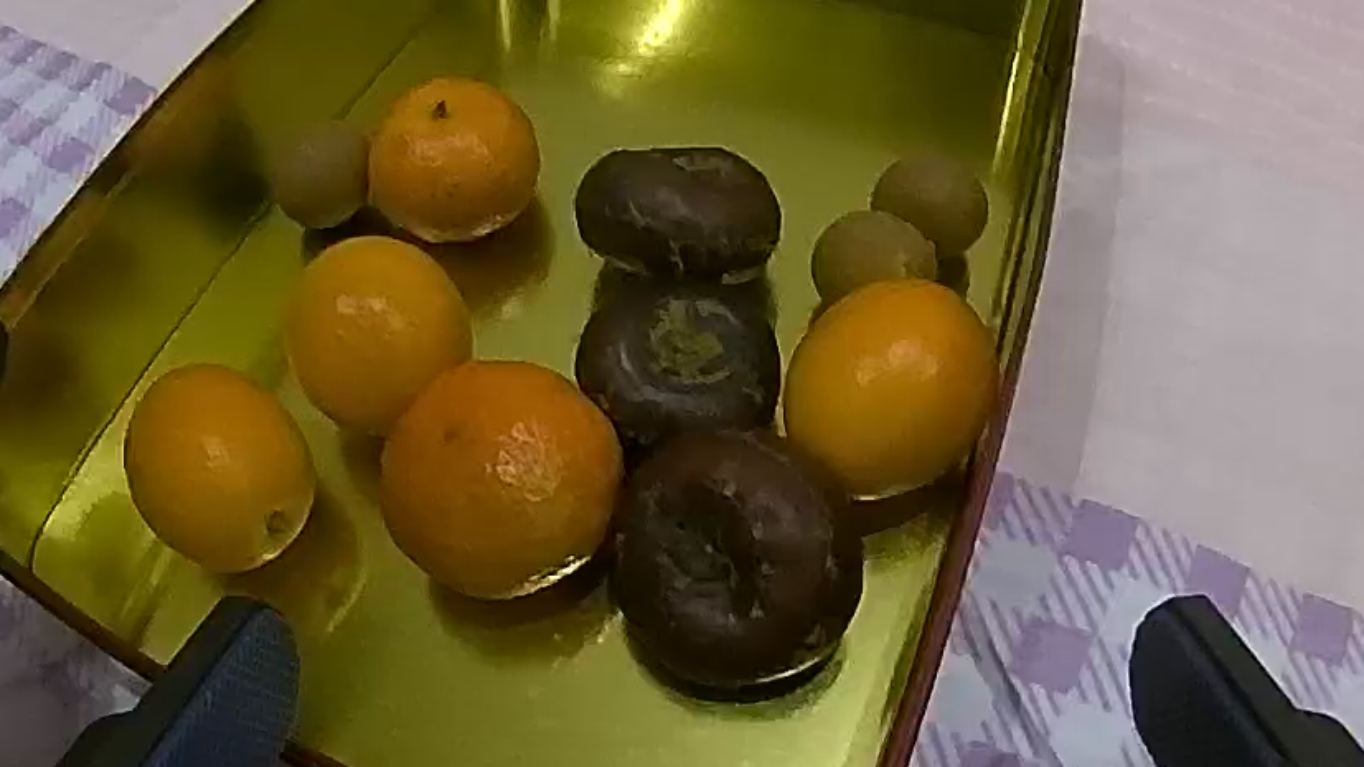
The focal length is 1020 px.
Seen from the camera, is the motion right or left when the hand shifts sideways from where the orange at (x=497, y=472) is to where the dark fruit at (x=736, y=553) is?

Right.

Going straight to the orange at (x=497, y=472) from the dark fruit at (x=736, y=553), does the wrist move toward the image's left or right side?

Left.

